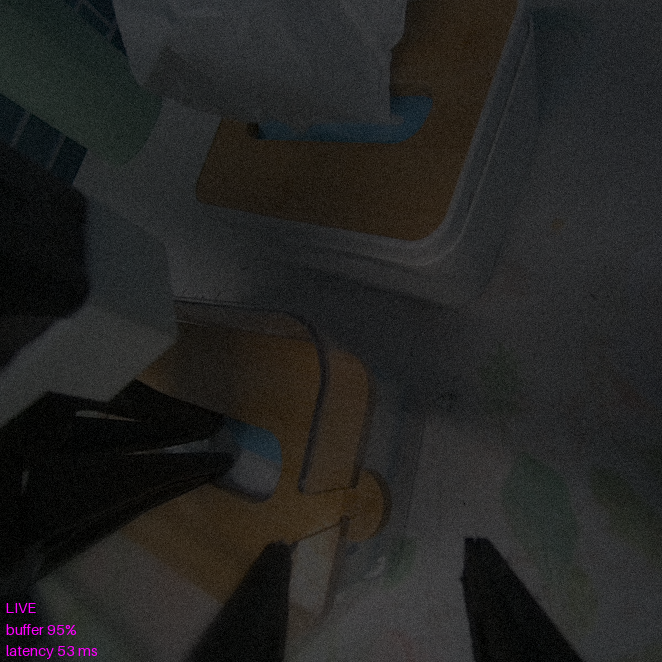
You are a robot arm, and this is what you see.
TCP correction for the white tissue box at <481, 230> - Right by 5.3 cm and up by 5.3 cm.
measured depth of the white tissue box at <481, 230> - 17.6 cm.
